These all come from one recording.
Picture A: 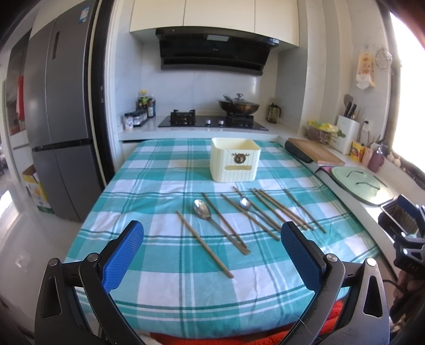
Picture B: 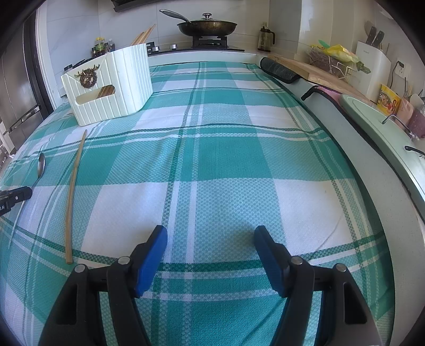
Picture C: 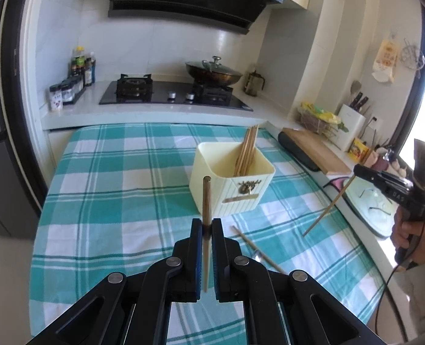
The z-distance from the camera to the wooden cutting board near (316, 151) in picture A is 0.733 m.
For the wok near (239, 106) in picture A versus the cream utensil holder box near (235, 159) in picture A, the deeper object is the wok.
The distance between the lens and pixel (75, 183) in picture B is 0.153 m.
